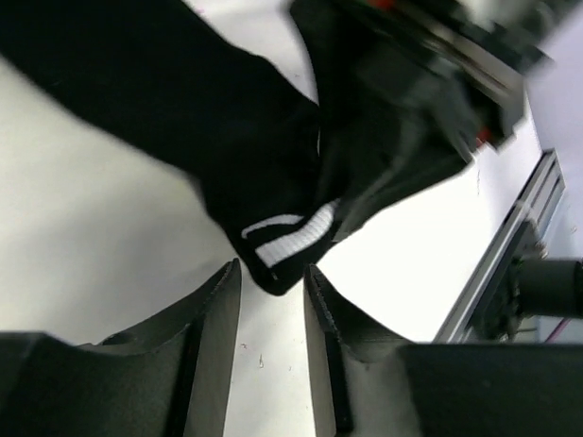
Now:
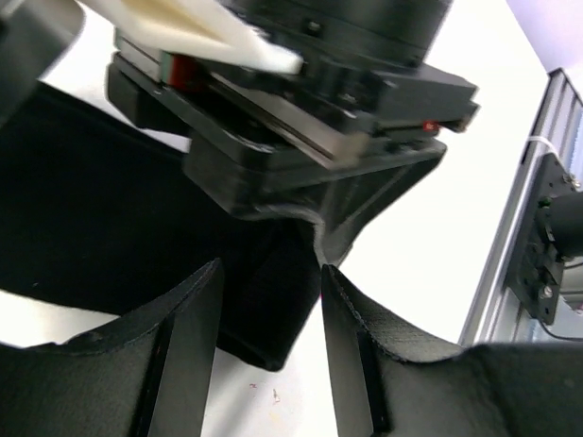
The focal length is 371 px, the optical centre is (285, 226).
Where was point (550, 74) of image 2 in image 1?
[544, 151]
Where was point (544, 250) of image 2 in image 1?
[509, 302]
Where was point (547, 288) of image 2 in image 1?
[505, 335]
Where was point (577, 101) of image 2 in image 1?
[560, 182]
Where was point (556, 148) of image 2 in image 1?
[535, 215]
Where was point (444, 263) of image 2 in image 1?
[425, 288]
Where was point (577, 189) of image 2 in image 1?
[544, 257]
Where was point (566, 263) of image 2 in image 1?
[522, 322]
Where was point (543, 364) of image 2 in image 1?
on the gripper
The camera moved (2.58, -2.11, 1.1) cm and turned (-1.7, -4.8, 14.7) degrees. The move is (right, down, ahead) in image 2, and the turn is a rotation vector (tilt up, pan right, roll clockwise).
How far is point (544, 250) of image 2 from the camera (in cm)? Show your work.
Match in image 1: (509, 302)
Lens distortion: small
Corrected for the turn = (509, 302) rotated by (1.7, 4.8, -14.7) degrees = (564, 228)
Shift in y = 228 - 250 = -22 px
Pixels from centre = 228 - 226 = 2 px
Depth = (focal length × move down - pixels from centre × move ahead) / shift = (371 × (-2.11) - 2 × 1.1) / (-22) = (-782.81 - 2.2) / (-22) = -785.01 / (-22) = 35.7 cm
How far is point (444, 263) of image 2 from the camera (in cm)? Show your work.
Match in image 1: (425, 288)
Lens distortion: small
Corrected for the turn = (425, 288) rotated by (1.7, 4.8, -14.7) degrees = (471, 236)
Shift in x = 471 - 444 = 27 px
Pixels from centre = 471 - 285 = 186 px
Depth = (focal length × move right - pixels from centre × move ahead) / shift = (371 × 2.58 - 186 × 1.1) / 27 = (957.18 - 204.6) / 27 = 752.58 / 27 = 27.9 cm
